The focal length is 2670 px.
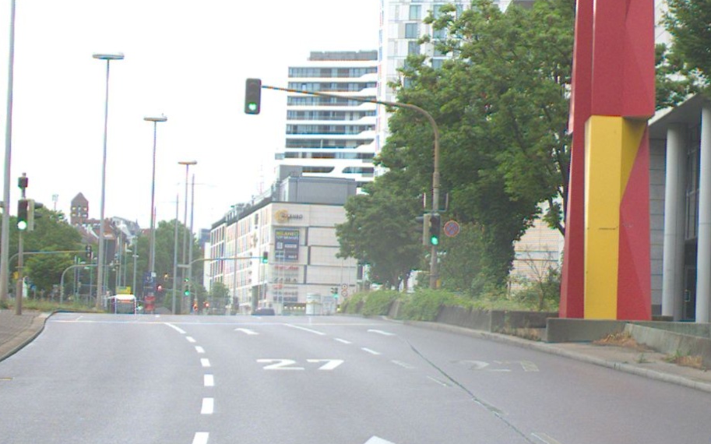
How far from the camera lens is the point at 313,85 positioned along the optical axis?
72.2 m

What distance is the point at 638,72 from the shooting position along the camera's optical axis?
50219mm

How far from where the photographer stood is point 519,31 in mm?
63979

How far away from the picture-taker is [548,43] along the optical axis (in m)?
65.4

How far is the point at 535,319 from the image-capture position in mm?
55864

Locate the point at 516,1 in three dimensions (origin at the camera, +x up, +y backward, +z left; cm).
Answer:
(524, -6374, -385)

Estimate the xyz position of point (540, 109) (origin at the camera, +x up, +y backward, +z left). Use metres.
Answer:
(3.28, -78.29, -5.44)

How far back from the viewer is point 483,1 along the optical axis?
66.0 metres

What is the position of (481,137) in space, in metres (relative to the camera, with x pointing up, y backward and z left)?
(2.46, -78.10, -3.69)

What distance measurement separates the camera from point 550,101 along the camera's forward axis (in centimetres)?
6381

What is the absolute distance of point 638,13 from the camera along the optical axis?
5027 centimetres

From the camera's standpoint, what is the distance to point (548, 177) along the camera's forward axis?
66735mm
